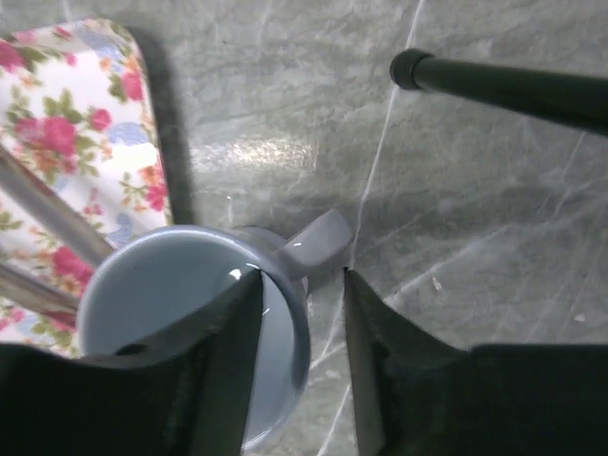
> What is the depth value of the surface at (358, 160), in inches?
8 in
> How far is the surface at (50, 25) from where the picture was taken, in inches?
9 in
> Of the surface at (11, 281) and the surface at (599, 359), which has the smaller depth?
the surface at (599, 359)
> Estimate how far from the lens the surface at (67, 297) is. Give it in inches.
10 in
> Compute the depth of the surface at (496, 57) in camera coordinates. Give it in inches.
7 in
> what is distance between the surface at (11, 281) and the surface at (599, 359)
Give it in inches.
12 in
